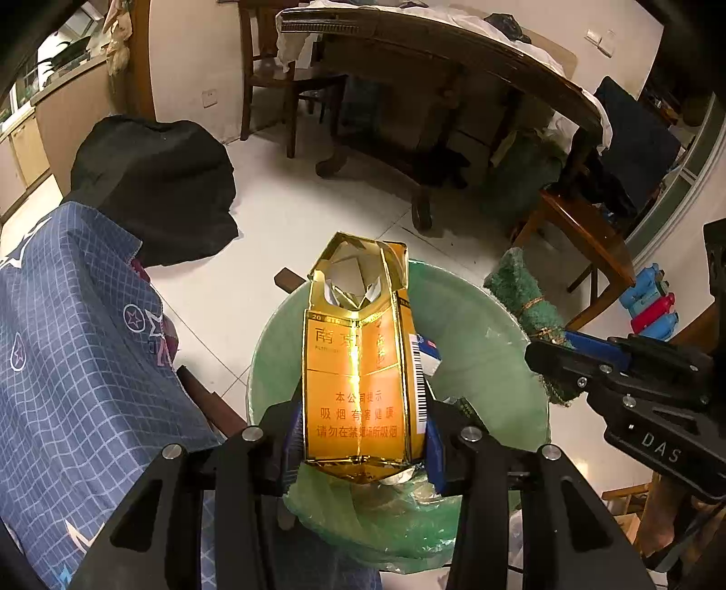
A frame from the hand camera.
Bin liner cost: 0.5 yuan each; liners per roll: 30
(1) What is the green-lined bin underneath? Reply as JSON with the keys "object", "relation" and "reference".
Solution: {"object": "green-lined bin", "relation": "under", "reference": "gold pack"}
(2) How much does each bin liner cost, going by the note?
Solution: Each bin liner costs 0.5 yuan.
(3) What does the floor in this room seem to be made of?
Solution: It seems to be made of pale, glossy tiles.
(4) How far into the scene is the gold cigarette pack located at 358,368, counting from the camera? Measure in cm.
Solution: 10.3
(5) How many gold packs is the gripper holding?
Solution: Just one
